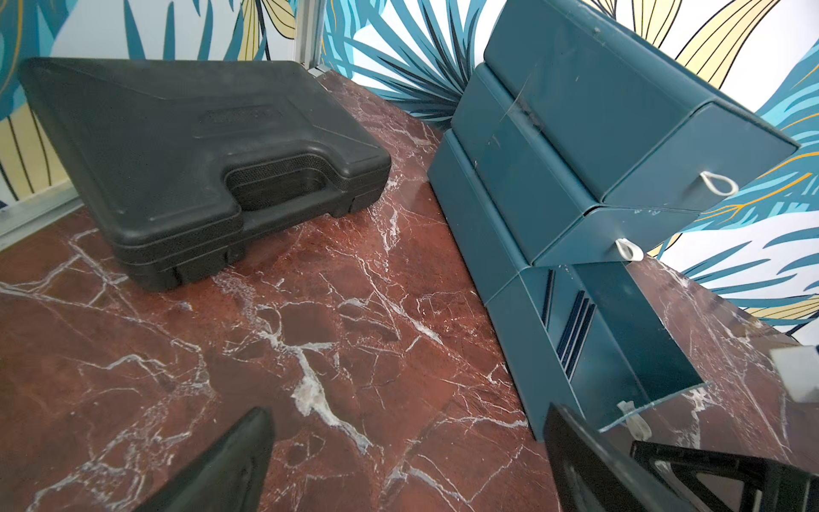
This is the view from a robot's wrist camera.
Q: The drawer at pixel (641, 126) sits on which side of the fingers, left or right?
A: It's right for the drawer at pixel (641, 126).
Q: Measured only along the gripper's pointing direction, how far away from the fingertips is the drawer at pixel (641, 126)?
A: About 130 millimeters along the axis.
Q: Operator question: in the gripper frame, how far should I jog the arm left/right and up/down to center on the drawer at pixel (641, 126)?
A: Shift 144 millimeters to the right and 74 millimeters up.
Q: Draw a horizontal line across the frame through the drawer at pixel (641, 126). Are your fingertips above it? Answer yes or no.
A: No.
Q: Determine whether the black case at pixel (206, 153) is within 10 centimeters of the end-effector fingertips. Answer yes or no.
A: No.
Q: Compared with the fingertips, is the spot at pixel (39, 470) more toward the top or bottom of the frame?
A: The spot at pixel (39, 470) is nearer the bottom of the frame than the fingertips.
